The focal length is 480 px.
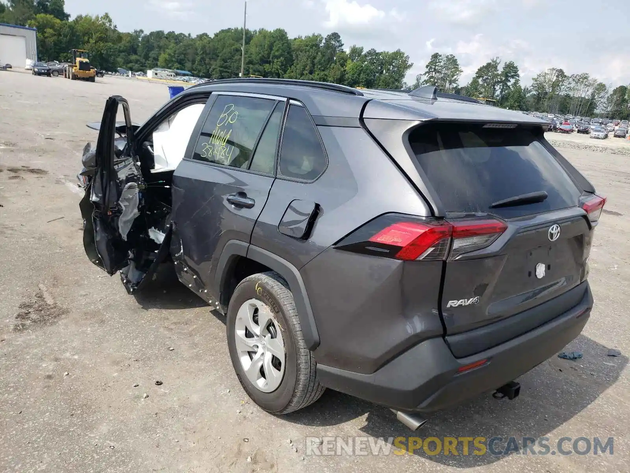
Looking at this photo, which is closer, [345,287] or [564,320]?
[345,287]

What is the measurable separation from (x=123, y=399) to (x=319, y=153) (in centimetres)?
191

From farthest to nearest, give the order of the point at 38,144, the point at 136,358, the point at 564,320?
the point at 38,144 > the point at 136,358 > the point at 564,320

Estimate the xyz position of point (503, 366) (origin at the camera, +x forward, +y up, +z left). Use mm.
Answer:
(2350, -643, -932)

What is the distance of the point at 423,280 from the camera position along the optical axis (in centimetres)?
208

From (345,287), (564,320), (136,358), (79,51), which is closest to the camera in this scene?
(345,287)

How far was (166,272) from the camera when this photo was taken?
15.2 ft

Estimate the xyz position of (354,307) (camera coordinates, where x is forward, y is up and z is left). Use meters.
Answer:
(2.22, -0.33, -0.18)

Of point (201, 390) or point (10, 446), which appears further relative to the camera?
point (201, 390)

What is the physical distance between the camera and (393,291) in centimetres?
209

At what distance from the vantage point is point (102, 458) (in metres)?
2.45

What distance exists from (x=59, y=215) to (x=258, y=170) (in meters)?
4.43

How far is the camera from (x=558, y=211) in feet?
8.41

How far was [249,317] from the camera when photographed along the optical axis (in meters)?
2.90

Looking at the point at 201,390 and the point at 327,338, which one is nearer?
the point at 327,338

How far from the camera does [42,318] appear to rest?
3.77m

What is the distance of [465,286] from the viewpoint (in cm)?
216

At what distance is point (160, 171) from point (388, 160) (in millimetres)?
2582

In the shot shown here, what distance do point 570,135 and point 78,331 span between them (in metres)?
59.9

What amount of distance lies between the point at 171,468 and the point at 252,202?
148cm

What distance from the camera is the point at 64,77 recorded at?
5534 centimetres

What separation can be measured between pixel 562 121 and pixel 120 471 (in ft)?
265

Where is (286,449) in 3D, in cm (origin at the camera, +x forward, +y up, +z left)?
(260, -116, 15)
